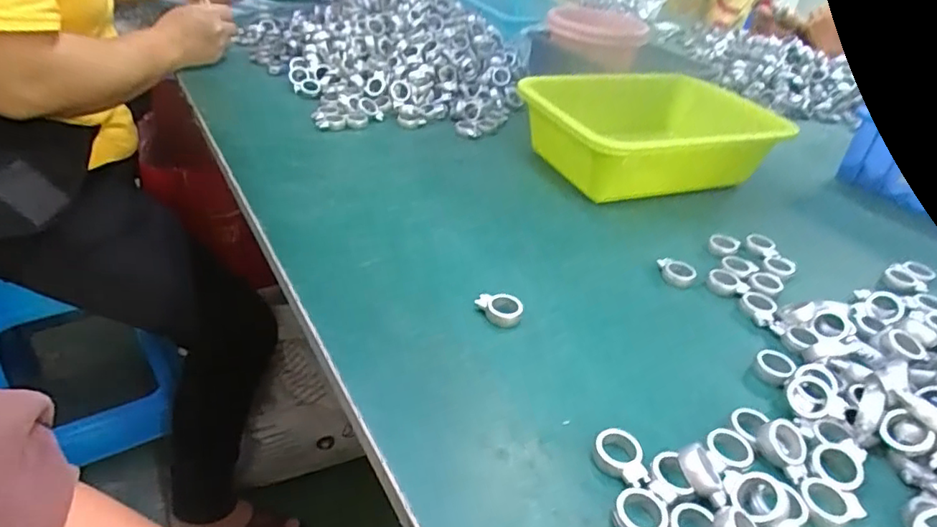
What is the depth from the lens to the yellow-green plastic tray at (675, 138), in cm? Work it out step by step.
Edges: (530, 134), (797, 134)
Real size parallel to the image plane: about 30.1 cm
Size in pixels = 797 - 530 = 267 px
Focal length: about 550 px
Depth = focal length * real size / size in pixels = 550 * 30.1 / 267 = 62.0 cm
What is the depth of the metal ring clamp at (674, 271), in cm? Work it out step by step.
Edges: (656, 262), (697, 275)
Real size parallel to the image plane: about 3.6 cm
Size in pixels = sqrt((697 - 656)^2 + (275 - 262)^2) = 43 px
Depth = focal length * real size / size in pixels = 550 * 3.6 / 43 = 46.0 cm
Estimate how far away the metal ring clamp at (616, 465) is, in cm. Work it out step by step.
Edges: (623, 430), (623, 482)
Real size parallel to the image plane: about 2.9 cm
Size in pixels = 482 - 430 = 52 px
Depth = focal length * real size / size in pixels = 550 * 2.9 / 52 = 30.7 cm
